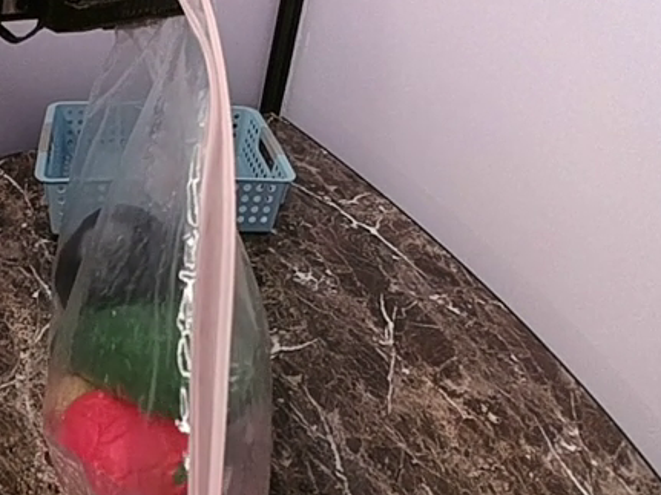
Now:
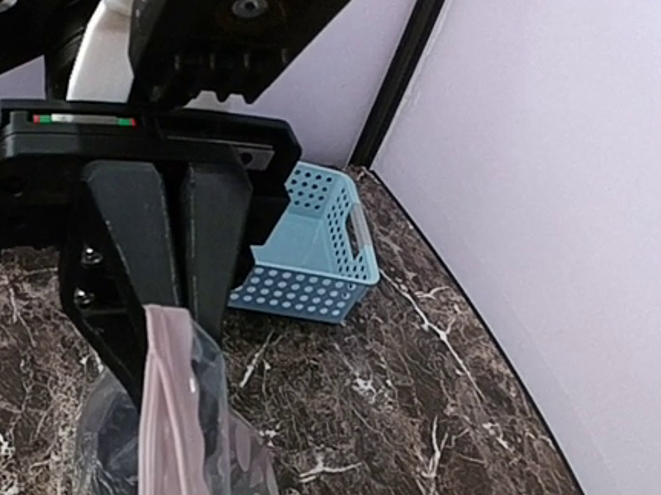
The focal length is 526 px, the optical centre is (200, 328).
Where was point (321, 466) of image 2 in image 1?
[278, 346]
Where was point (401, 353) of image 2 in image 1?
[334, 248]
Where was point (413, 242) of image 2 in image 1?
[329, 164]
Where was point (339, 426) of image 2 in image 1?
[288, 312]
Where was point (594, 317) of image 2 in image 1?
[509, 179]
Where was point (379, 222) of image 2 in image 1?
[294, 152]
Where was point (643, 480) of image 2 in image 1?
[600, 314]
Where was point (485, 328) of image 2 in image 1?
[412, 221]
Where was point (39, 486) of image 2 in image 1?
[8, 404]
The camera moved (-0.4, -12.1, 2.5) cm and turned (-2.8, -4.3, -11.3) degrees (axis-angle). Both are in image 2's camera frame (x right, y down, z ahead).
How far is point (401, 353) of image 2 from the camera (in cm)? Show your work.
Same point in image 1: (334, 248)
Lens distortion: too large to triangulate
Depth ≈ 59.7 cm
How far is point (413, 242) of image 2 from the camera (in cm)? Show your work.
Same point in image 1: (329, 164)
Lens distortion: too large to triangulate
Depth ≈ 74.1 cm
